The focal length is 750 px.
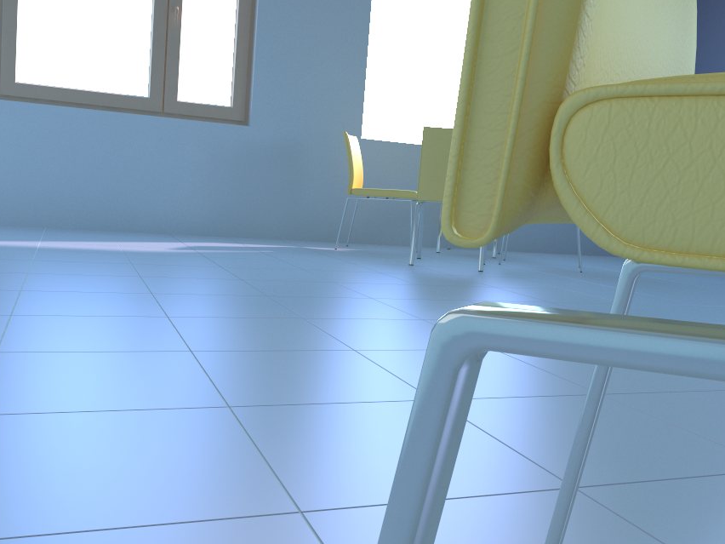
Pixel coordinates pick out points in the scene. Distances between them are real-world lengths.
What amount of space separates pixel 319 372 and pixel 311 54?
382cm

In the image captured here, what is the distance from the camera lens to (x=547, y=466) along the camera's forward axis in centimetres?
100

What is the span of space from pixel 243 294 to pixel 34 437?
1393 mm

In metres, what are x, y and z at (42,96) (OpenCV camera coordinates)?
(-1.86, -1.02, 4.40)

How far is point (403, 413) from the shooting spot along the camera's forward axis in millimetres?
1200

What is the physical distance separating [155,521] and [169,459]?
174mm

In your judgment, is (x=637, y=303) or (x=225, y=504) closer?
(x=225, y=504)

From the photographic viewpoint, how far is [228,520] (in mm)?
772

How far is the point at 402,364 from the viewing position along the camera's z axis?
1.55 metres

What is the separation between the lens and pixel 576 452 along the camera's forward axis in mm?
512

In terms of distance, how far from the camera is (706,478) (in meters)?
1.00

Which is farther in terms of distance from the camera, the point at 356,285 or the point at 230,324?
the point at 356,285

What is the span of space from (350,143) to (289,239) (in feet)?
2.86

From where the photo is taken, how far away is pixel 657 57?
0.39 meters

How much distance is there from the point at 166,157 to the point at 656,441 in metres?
3.97

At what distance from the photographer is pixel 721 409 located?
138 cm

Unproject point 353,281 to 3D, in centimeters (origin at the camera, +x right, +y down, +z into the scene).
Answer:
(-3, 4, 294)

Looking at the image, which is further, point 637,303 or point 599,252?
point 599,252

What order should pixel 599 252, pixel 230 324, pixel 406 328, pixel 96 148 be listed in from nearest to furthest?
pixel 230 324 → pixel 406 328 → pixel 96 148 → pixel 599 252

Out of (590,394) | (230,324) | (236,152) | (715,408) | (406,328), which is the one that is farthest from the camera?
(236,152)

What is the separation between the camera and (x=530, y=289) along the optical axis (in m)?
3.15

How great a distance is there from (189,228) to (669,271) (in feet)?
14.6

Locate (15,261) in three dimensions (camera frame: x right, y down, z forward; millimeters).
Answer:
(-1258, -37, 2748)
